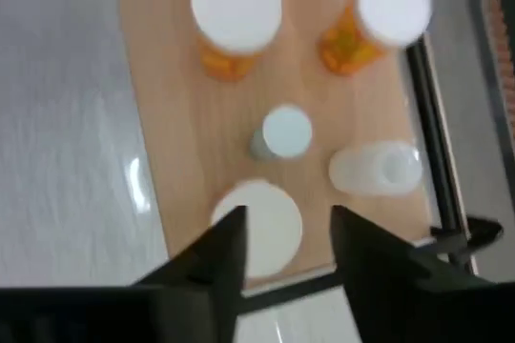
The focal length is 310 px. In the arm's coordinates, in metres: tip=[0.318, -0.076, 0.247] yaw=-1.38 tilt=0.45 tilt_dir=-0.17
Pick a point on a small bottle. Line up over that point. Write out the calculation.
Small bottle: pixel (374, 170)
Going straight down, the gripper lands at: (278, 216)
Error right in the picture ~ 0.058 m
Error up in the picture ~ 0.023 m
Picture right, in the arm's axes = (cos(yaw), sin(yaw)) = (cos(-1.38), sin(-1.38)) = (0.190, -0.982)
Picture up, in the arm's axes = (-sin(yaw), cos(yaw)) = (0.982, 0.190)
Move = error right * picture right + error up * picture up = 0.058 * (0.190, -0.982) + 0.023 * (0.982, 0.190) = (0.034, -0.053) m
New position = tip + move = (0.318, -0.076) + (0.034, -0.053) = (0.352, -0.129) m
Distance to move = sqrt(0.034**2 + (-0.053)**2) = 0.063 m
Already lined up (within 0.02 m)? 0.063 >= 0.02, so no
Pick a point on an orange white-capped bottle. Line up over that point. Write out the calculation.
Orange white-capped bottle: pixel (237, 23)
Going straight down, the gripper lands at: (278, 216)
Error right in the picture ~ -0.020 m
Error up in the picture ~ 0.092 m
Picture right, in the arm's axes = (cos(yaw), sin(yaw)) = (cos(-1.38), sin(-1.38)) = (0.190, -0.982)
Picture up, in the arm's axes = (-sin(yaw), cos(yaw)) = (0.982, 0.190)
Move = error right * picture right + error up * picture up = -0.020 * (0.190, -0.982) + 0.092 * (0.982, 0.190) = (0.087, 0.037) m
New position = tip + move = (0.318, -0.076) + (0.087, 0.037) = (0.405, -0.039) m
Distance to move = sqrt(0.087**2 + 0.037**2) = 0.095 m
Already lined up (within 0.02 m)? 0.095 >= 0.02, so no
